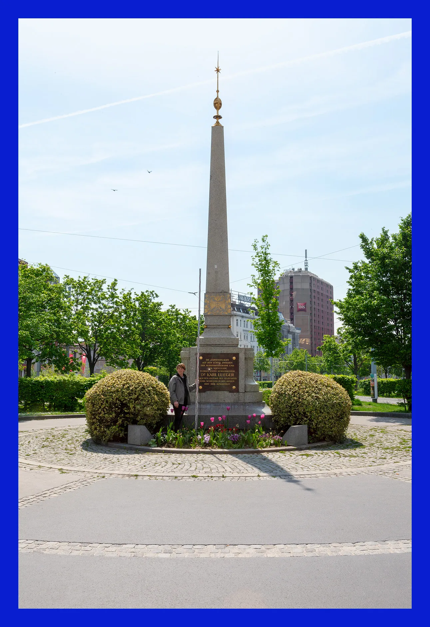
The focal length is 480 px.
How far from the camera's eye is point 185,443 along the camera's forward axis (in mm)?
10734

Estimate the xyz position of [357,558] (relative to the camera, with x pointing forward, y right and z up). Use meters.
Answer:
(4.51, 1.34, -2.30)

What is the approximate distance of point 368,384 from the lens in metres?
44.1

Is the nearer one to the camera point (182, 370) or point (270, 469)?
point (270, 469)

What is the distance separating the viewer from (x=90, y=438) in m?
12.4

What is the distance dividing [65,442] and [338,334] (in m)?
18.2

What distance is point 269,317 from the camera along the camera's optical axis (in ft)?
96.8

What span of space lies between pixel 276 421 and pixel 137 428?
3465 mm

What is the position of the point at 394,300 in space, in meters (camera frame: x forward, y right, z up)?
(21.78, 8.17, 0.61)

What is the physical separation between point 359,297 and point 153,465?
52.6 ft

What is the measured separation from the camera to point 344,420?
1174 cm

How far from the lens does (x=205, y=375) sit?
12992 millimetres

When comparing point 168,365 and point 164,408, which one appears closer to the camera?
point 164,408

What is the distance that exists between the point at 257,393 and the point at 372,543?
804 centimetres

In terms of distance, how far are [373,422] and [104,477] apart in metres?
12.2

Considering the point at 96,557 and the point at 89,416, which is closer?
the point at 96,557

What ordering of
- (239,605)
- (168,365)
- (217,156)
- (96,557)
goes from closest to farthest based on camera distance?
1. (239,605)
2. (96,557)
3. (217,156)
4. (168,365)

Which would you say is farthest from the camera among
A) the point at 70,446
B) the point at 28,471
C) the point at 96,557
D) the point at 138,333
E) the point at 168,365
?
the point at 168,365

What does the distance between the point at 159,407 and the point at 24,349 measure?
1344 cm

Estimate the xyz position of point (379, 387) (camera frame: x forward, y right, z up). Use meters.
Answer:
(43.28, 14.85, -6.72)

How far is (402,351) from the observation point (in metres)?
21.1

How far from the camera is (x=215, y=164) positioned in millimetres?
14648

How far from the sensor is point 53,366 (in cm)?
4641
